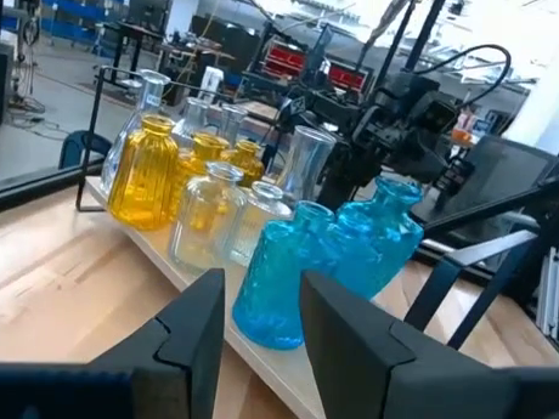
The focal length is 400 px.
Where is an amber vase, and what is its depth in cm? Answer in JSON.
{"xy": [139, 200], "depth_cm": 40.0}
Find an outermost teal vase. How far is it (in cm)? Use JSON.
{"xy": [293, 250], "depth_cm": 28.7}
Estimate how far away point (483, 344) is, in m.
0.504
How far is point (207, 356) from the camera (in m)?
0.071
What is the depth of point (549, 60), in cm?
359.0
